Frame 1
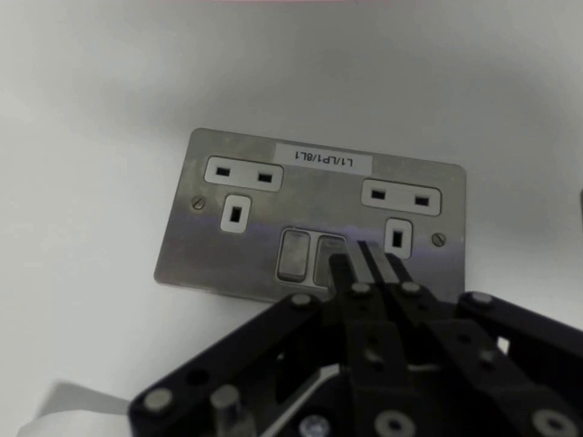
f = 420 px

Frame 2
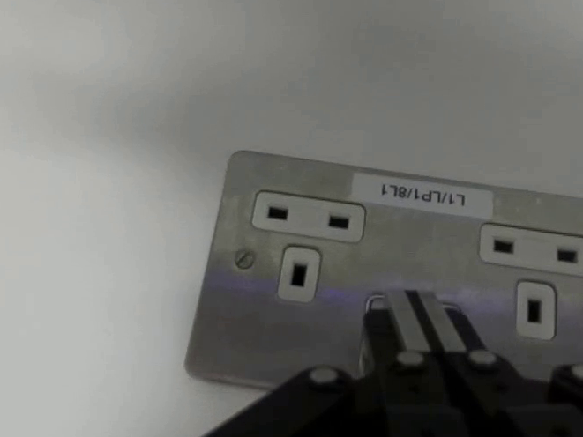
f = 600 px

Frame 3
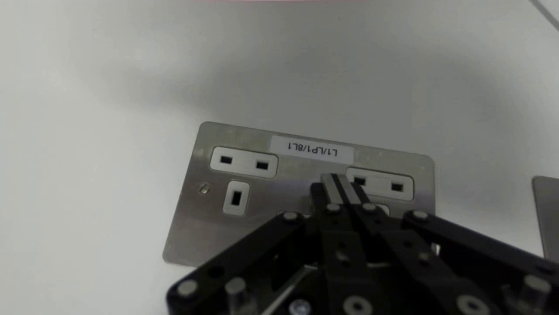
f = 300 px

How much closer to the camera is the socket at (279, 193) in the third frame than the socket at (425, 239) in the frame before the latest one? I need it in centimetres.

4.0 centimeters

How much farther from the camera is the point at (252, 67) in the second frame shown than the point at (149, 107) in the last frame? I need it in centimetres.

5.2 centimeters

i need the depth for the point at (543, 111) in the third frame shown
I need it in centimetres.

about 19.8 centimeters

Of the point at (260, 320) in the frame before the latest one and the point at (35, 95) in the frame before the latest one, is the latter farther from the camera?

yes

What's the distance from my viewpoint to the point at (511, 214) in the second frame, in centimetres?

about 21.8 centimeters

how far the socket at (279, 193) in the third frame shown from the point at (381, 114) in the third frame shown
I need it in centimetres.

about 8.6 centimeters

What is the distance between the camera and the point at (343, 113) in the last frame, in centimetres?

about 19.6 centimeters

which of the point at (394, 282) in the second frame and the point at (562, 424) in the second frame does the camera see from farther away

the point at (394, 282) in the second frame

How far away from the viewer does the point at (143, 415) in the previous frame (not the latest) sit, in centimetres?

about 19.0 centimeters

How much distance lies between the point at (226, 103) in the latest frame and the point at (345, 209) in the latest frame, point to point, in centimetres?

about 11.1 centimeters

